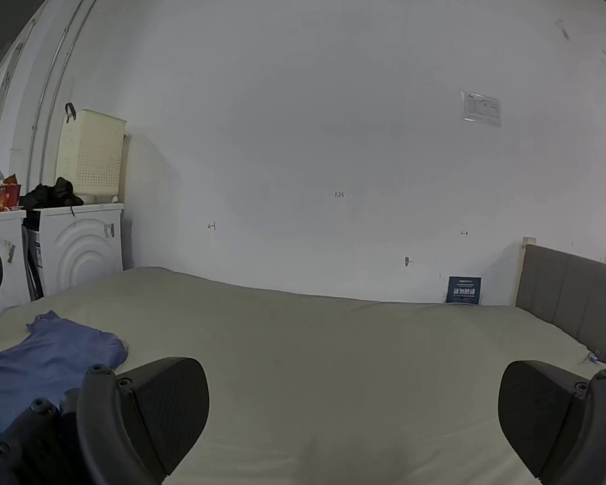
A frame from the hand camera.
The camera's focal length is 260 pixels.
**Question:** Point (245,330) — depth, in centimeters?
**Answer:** Approx. 79.8 centimetres

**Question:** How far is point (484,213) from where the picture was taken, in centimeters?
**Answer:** Approx. 102.8 centimetres

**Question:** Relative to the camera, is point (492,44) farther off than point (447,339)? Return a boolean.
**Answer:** True

